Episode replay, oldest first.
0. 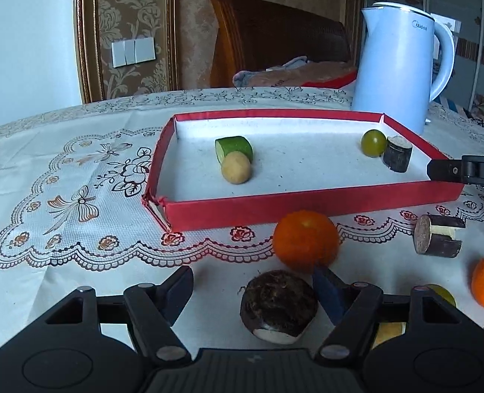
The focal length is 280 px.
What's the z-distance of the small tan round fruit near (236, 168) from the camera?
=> approximately 9.9 in
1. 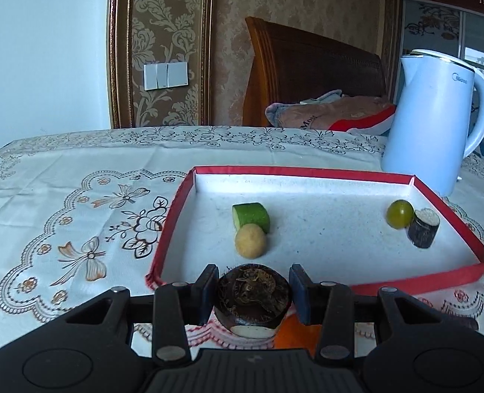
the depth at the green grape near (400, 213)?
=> approximately 10.9 in
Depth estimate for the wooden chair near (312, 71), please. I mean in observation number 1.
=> approximately 54.2 in
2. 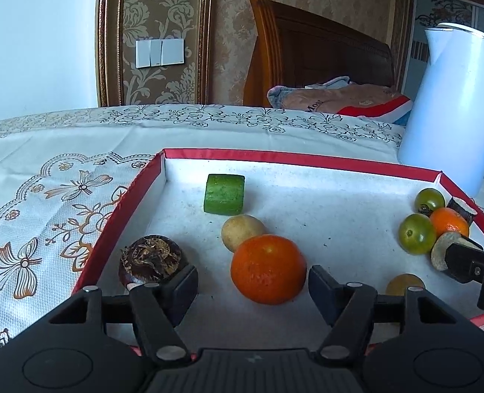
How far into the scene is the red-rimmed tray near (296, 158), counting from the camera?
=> approximately 10.4 in
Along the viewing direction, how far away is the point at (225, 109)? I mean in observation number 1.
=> approximately 47.2 in
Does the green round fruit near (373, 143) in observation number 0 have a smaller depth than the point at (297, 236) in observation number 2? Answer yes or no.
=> no
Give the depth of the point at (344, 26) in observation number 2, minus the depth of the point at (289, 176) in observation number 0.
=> 45.1 in
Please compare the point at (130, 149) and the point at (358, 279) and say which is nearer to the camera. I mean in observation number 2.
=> the point at (358, 279)
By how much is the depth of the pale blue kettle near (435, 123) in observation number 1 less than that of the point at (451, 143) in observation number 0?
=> 2.2 in
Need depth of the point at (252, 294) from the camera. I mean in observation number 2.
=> approximately 5.8 in
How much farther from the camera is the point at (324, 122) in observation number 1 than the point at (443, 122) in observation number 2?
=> 31.0 in
